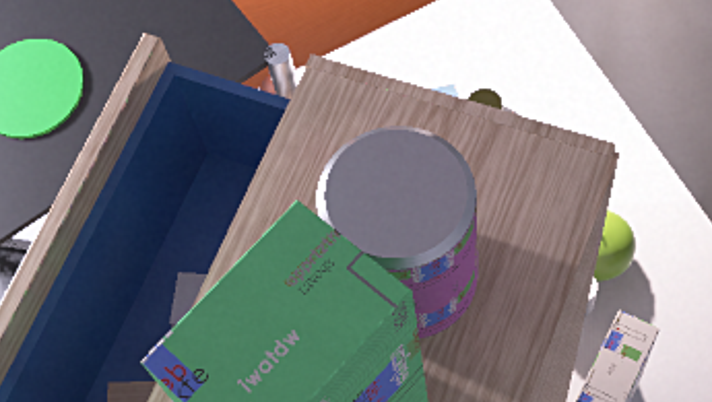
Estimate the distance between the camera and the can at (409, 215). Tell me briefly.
Approximately 58.4 cm.
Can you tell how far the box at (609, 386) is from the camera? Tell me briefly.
That's 111.5 cm.
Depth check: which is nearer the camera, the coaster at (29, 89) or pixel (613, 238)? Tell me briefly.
It's the coaster at (29, 89).
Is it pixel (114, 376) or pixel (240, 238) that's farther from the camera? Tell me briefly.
Pixel (114, 376) is deeper.
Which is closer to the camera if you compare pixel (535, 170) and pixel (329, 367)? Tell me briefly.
Pixel (329, 367) is in front.
